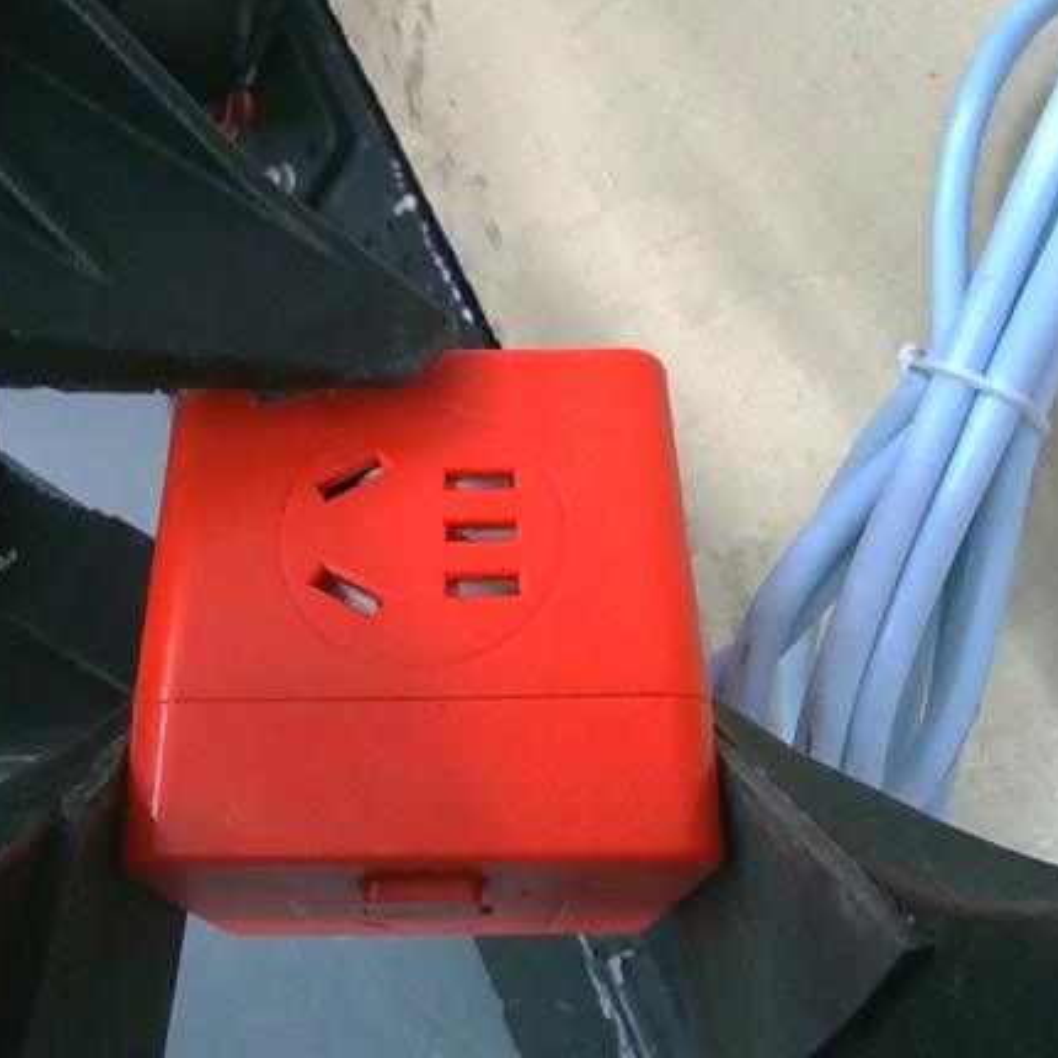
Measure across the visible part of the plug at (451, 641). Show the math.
Actual size ≈ 5.8 cm
Opposite edges: (144, 644), (697, 639)
Size in the image = √((697 − 144)² + (644 − 639)²) = 553 px
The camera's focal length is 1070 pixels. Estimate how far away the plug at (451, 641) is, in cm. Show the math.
Depth = focal length × actual size / size in the image = 1070 × 5.8 / 553 = 11.2 cm
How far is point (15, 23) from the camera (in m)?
0.120
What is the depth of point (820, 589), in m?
0.174
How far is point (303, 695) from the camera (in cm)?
10.9
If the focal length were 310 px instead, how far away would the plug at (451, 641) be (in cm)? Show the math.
Depth = focal length × actual size / size in the image = 310 × 5.8 / 553 = 3.3 cm
